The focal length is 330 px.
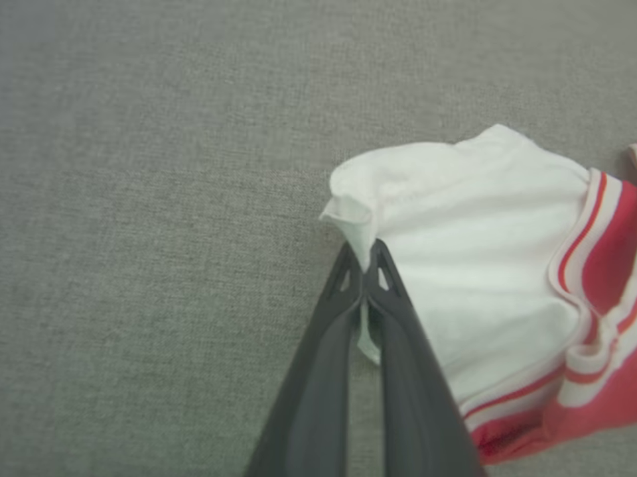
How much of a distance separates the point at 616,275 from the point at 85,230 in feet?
0.73

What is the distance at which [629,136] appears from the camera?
168mm

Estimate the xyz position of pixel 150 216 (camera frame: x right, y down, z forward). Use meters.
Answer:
(-0.066, -0.009, 0.134)

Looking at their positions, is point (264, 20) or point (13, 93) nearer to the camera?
point (13, 93)

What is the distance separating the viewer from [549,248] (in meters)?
0.13

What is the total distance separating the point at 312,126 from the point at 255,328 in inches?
3.67

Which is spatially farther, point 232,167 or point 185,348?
point 232,167

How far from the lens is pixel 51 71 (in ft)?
0.51

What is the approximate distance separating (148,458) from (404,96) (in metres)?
0.18

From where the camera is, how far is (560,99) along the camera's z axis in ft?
0.57

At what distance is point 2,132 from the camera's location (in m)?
0.14

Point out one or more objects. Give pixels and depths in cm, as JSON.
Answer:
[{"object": "white sleeve", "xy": [459, 251], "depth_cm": 12.5}]

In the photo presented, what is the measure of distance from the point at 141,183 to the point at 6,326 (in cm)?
6.7

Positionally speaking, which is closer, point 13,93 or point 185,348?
point 185,348

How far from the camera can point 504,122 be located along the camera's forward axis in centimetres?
16.2

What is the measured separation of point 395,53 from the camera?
174 mm

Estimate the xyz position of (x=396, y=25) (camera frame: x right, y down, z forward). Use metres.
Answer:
(0.046, -0.128, 0.184)

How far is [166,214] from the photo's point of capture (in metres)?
0.13
